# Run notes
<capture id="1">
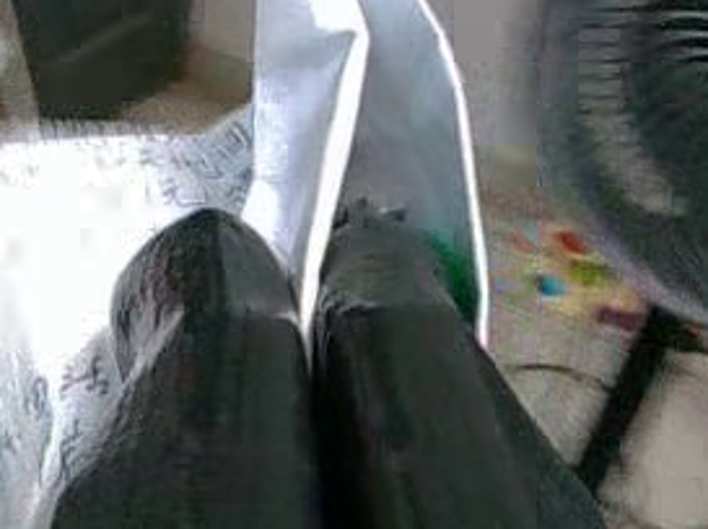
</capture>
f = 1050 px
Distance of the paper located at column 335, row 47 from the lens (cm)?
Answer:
About 10.9cm.
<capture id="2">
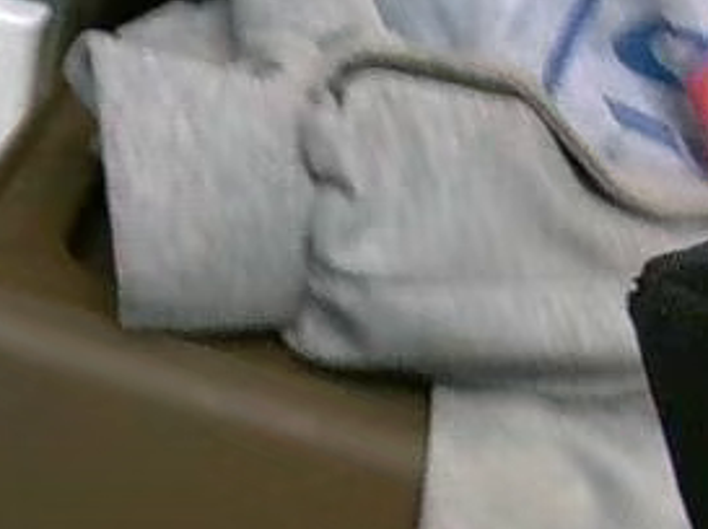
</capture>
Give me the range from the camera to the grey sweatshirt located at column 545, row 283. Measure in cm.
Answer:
About 24.8cm.
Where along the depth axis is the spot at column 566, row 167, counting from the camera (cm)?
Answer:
About 25.8cm.
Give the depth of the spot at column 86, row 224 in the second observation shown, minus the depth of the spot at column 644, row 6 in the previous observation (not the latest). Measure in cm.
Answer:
-23.8cm.
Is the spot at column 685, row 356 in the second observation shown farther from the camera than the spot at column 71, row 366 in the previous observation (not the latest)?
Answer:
No.
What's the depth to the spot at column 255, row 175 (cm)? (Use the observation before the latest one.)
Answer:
About 11.5cm.
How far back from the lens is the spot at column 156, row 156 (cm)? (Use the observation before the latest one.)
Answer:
About 13.3cm.
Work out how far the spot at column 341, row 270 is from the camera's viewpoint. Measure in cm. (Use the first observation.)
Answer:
About 8.8cm.
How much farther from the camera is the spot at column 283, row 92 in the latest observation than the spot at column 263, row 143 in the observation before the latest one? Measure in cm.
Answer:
13.2cm.
